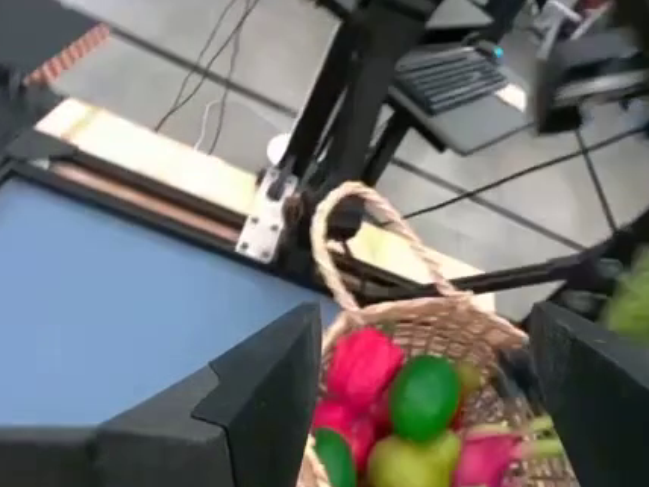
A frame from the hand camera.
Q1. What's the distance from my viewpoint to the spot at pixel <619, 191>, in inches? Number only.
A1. 131.9

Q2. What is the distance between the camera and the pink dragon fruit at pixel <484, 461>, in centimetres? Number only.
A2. 46.4

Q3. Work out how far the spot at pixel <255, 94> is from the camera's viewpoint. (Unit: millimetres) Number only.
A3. 2467

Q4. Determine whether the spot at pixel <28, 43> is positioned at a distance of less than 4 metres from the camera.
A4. Yes.

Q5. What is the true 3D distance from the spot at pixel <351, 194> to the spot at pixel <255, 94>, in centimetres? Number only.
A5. 202.5

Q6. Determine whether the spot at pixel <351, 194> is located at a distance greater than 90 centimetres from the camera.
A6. No.

